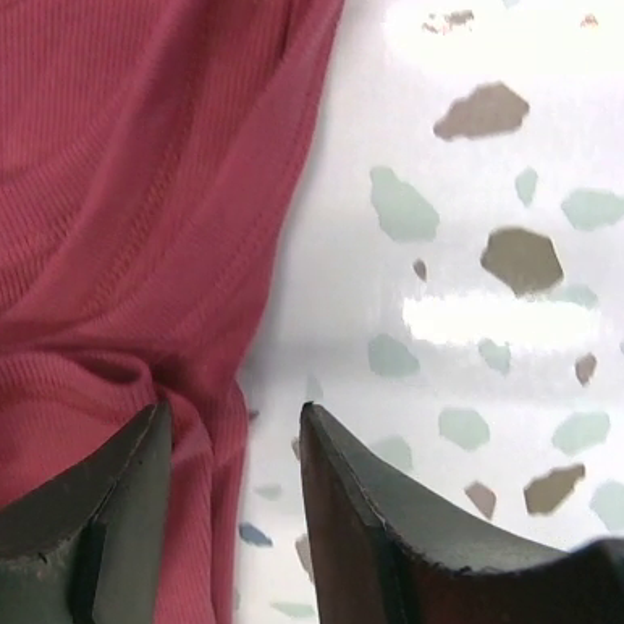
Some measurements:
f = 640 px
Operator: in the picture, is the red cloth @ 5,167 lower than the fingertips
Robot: No.
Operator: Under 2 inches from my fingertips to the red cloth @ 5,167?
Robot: No.
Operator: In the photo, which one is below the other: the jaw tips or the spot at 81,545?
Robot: The spot at 81,545.
